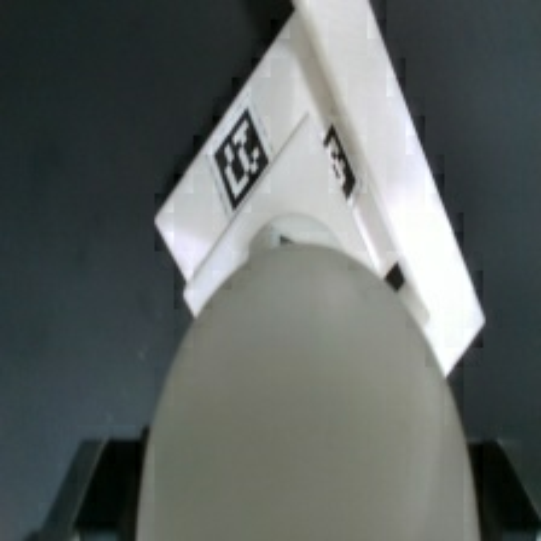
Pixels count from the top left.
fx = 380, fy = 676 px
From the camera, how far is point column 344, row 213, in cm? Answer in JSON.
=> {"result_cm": 13.0}
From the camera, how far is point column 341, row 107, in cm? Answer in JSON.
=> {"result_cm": 15.8}
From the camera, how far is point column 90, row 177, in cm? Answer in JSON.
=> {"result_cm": 18.3}
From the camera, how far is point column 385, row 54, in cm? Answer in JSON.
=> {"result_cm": 15.3}
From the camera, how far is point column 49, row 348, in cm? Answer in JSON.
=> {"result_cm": 19.6}
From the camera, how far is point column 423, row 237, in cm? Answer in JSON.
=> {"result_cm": 16.8}
